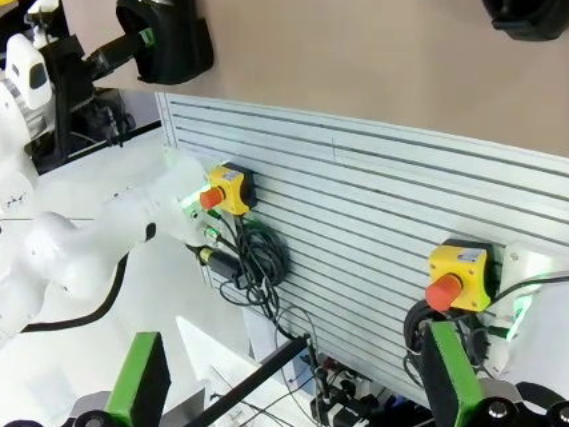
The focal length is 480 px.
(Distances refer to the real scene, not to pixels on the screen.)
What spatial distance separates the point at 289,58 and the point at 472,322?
0.45 meters

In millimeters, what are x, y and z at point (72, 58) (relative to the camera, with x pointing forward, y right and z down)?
(547, -267, -194)

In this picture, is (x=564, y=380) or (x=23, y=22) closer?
(x=564, y=380)

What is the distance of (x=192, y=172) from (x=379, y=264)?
17.72 inches

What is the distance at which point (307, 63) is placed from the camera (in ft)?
1.71

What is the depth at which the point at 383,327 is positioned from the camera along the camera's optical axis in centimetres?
86.0

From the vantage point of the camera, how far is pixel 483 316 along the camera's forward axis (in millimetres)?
652

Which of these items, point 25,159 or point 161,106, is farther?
point 161,106

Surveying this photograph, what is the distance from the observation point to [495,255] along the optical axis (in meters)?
0.61

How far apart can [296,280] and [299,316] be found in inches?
3.91

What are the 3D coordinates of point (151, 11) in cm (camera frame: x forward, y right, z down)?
(55.5, -16.8, -25.2)

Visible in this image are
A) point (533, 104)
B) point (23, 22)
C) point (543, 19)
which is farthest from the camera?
point (23, 22)

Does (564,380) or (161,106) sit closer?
(564,380)

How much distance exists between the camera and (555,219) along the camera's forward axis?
52.4 centimetres

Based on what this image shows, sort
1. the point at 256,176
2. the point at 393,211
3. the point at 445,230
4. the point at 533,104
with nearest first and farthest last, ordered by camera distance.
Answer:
the point at 533,104
the point at 445,230
the point at 393,211
the point at 256,176

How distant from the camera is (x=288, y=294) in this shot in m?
1.03

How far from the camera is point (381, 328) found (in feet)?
2.82

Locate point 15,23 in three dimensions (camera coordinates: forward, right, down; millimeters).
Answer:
(1748, -1163, -809)

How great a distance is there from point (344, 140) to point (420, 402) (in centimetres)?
52.6

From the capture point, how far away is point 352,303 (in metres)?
0.89

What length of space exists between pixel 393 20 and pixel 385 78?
6.0 cm

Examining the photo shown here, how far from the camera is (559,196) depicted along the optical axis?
1.673 feet

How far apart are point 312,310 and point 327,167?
354 millimetres
